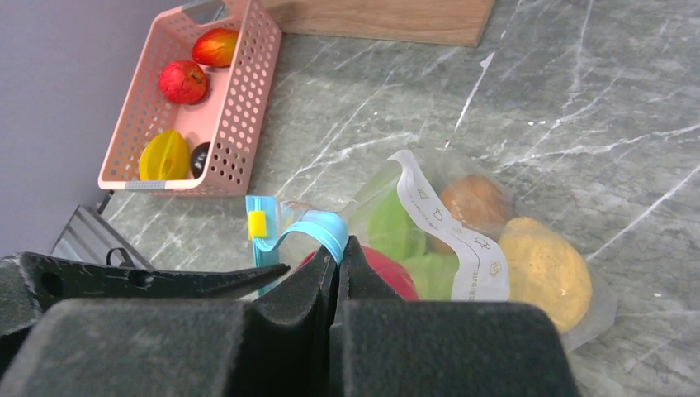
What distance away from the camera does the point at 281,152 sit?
481 mm

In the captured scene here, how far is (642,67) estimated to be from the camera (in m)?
0.328

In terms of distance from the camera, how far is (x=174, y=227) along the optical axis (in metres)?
0.525

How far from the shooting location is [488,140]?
369mm

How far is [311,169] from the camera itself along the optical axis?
451 mm

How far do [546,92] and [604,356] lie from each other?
0.243 meters

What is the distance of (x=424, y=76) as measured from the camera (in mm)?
424

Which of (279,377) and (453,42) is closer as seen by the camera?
(279,377)

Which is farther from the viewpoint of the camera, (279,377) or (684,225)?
(684,225)

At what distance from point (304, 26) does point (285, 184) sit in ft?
0.790

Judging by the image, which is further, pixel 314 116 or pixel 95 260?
pixel 95 260

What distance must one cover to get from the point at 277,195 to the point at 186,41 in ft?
1.160

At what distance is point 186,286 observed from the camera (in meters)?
0.147

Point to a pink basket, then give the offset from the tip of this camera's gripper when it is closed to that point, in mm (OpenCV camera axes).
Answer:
(248, 99), offset (-141, -150, 334)

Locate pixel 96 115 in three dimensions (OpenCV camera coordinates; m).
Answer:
(-0.447, -0.140, 0.610)

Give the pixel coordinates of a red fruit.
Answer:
(388, 274)

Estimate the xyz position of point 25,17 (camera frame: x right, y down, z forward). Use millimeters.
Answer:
(-466, -251, 500)

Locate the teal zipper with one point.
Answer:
(318, 227)

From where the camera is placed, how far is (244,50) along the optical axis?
0.474 m

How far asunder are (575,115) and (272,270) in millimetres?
320

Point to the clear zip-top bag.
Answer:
(429, 194)
